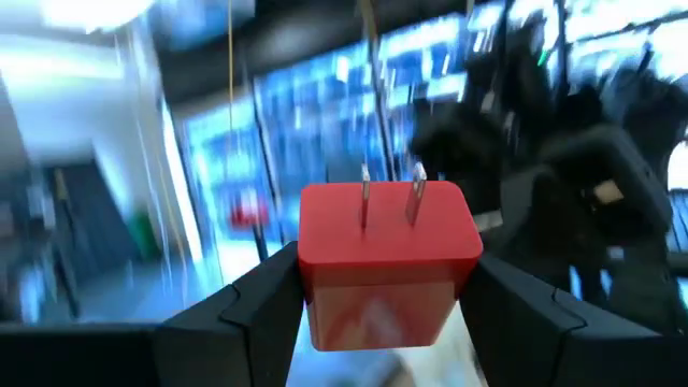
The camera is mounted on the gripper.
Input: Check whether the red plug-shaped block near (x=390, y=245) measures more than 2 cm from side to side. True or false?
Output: True.
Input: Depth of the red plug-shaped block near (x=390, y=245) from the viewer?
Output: 8.7 cm.
